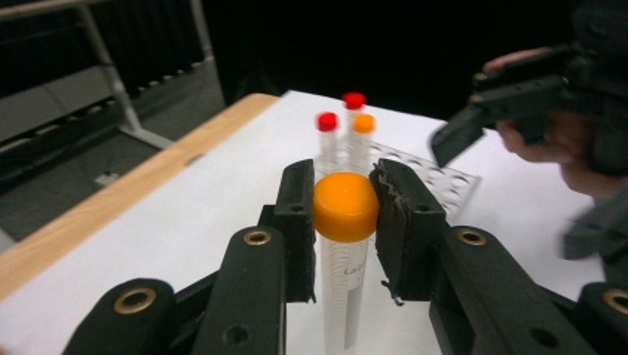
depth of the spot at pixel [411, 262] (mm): 78
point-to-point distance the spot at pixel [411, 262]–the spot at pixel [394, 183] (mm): 22
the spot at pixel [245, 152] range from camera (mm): 495
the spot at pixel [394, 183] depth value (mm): 89
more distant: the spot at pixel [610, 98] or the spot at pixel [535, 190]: spot at pixel [535, 190]
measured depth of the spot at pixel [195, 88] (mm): 2215
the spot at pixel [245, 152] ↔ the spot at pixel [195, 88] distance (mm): 1949
